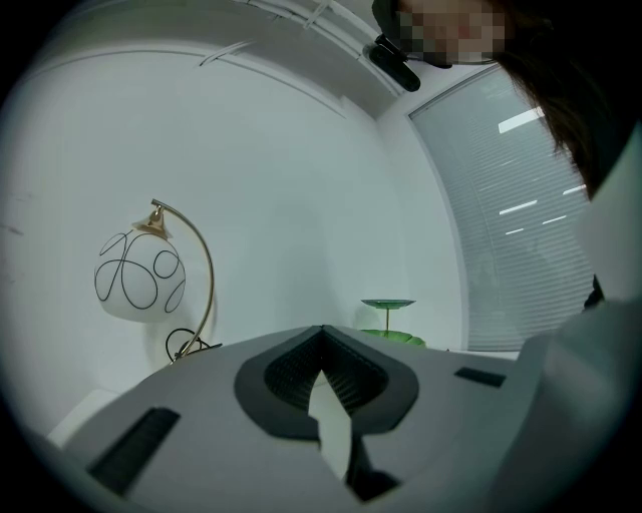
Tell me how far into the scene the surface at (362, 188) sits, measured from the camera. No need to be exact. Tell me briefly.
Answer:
701 mm or so.
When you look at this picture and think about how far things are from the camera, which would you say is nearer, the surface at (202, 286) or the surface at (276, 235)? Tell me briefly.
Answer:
The surface at (202, 286), by the look of it.
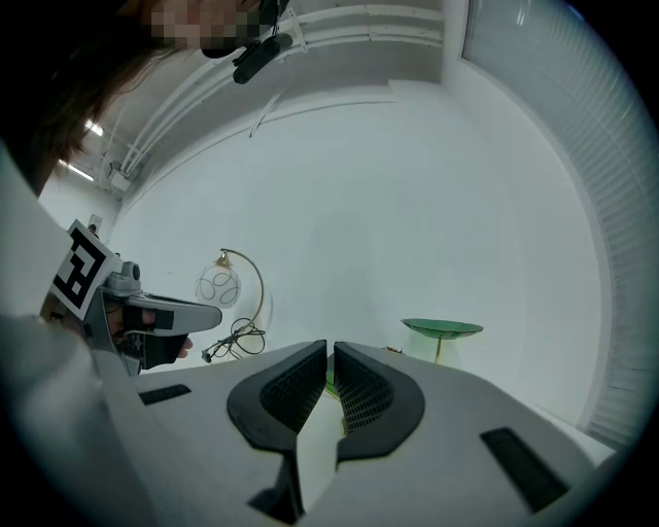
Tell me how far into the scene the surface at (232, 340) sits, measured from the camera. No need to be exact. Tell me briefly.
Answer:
375 mm or so.
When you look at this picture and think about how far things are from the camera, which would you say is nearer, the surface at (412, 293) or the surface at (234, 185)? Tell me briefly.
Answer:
The surface at (412, 293), by the look of it.
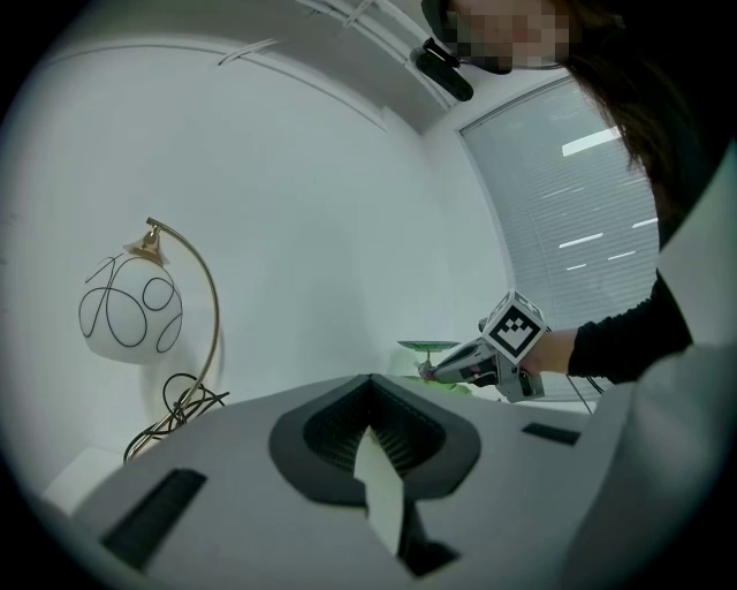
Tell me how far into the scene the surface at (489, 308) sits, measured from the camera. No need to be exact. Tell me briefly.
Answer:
694 mm or so.
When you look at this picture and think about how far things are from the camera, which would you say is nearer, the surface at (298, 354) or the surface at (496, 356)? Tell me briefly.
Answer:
The surface at (496, 356), by the look of it.
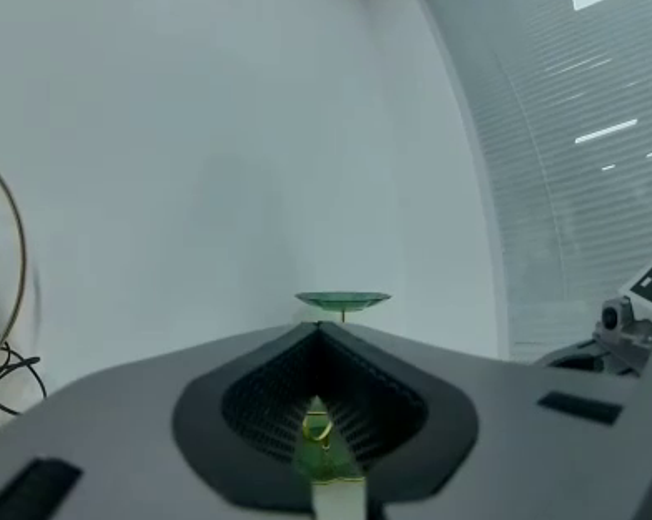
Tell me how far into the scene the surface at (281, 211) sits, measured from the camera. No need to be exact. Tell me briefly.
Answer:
521 mm or so.
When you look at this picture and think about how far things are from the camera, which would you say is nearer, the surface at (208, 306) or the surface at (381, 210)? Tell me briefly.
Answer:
The surface at (208, 306), by the look of it.
